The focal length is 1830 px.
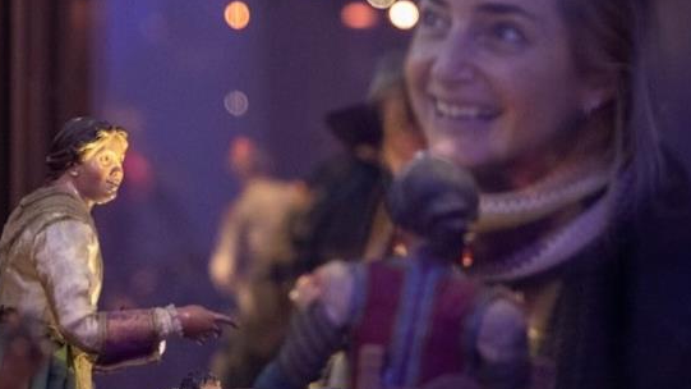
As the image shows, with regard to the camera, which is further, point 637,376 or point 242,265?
point 242,265

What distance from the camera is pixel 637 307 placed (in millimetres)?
5600

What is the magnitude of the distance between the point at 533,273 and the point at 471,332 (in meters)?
2.12

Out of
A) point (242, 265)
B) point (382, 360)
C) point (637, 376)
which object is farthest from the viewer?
point (242, 265)

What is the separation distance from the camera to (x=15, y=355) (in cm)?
254

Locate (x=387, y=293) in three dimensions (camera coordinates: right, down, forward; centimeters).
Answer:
(9, 20, 374)

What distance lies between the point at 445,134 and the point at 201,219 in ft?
8.03

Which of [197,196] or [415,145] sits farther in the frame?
[197,196]

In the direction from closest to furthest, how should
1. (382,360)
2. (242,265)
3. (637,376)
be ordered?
1. (382,360)
2. (637,376)
3. (242,265)

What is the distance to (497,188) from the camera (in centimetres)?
589

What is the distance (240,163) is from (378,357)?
4.42 m

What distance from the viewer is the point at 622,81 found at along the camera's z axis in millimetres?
5602

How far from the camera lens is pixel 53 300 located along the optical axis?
4881 millimetres

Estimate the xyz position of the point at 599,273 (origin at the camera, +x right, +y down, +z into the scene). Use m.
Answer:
(0.78, 0.24, 5.69)

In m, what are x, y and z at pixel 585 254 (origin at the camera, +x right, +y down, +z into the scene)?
(0.74, 0.18, 5.70)

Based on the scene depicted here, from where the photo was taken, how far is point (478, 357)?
374 cm

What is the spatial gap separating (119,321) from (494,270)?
1.45m

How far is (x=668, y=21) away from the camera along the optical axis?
551cm

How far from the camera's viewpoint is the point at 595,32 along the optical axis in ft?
18.5

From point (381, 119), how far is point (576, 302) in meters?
1.06

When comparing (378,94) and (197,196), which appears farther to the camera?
(197,196)

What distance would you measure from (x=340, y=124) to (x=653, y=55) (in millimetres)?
1518

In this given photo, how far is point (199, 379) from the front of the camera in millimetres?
5673
